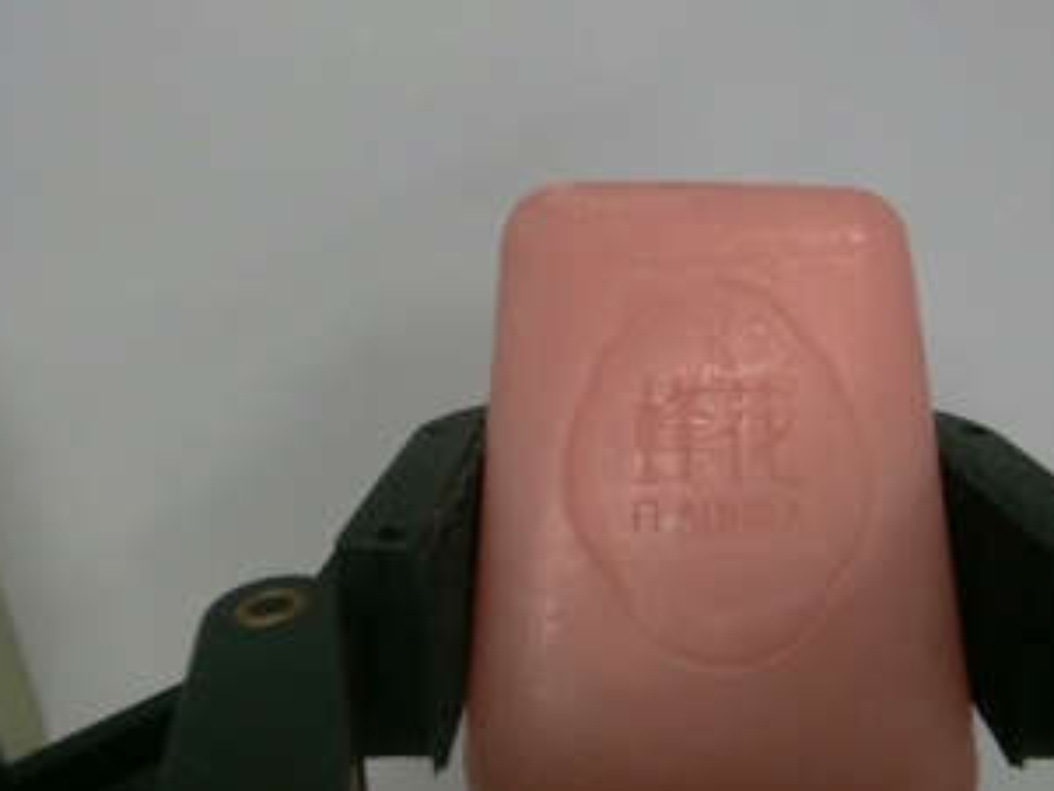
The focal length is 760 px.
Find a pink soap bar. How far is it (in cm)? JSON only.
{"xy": [723, 680], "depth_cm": 7.4}
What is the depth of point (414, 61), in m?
0.215
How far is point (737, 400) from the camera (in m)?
0.082
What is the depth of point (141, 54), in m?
0.212
